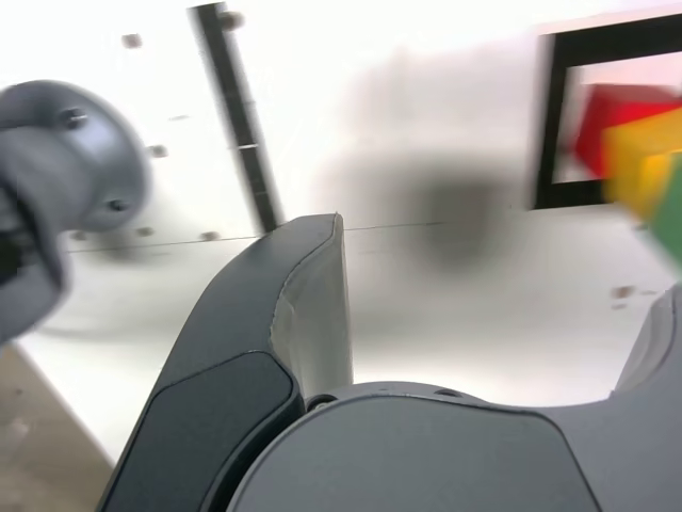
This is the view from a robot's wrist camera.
Guess how far the red cube is from the lens. Use cm. Format: JSON
Answer:
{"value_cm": 20.4}
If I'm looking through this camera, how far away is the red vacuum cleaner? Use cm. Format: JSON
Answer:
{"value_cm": null}
Would you say point (451, 213) sits under 20 cm away from the camera? Format: JSON
Answer:
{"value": false}
Quick one: depth of point (86, 203)? Use cm. Format: JSON
Answer:
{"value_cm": 26.7}
